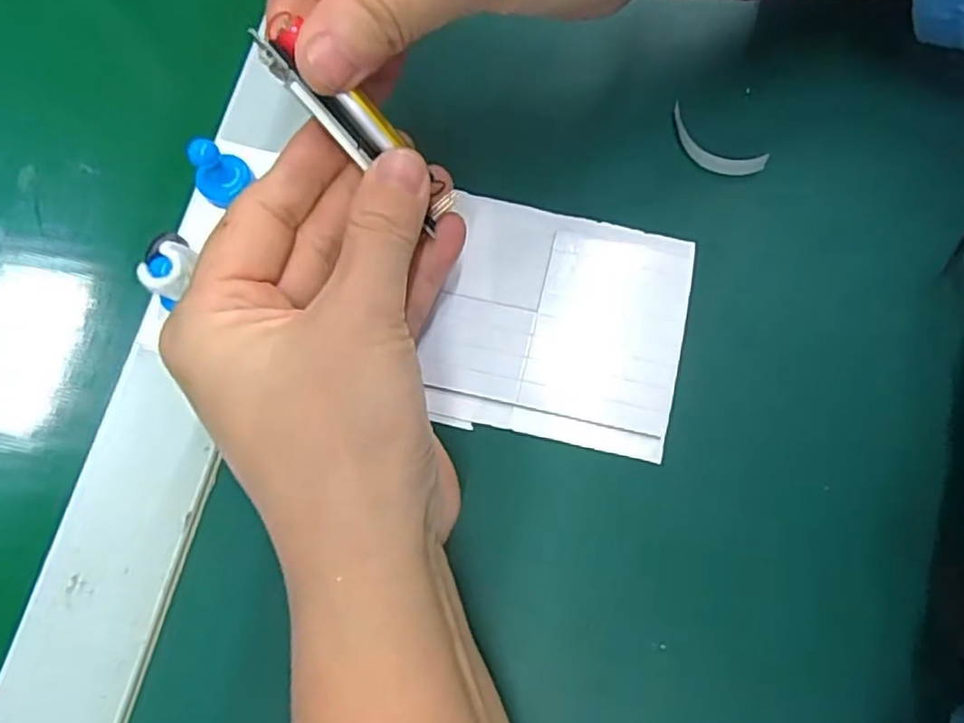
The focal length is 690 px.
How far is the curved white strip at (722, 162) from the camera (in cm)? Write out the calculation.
Edges: (672, 118), (764, 170)
Actual size ≈ 3.9 cm
Size in the image = sqrt((764 - 672)^2 + (170 - 118)^2) = 106 px
Depth = focal length * actual size / size in the image = 690 * 3.9 / 106 = 25.4 cm
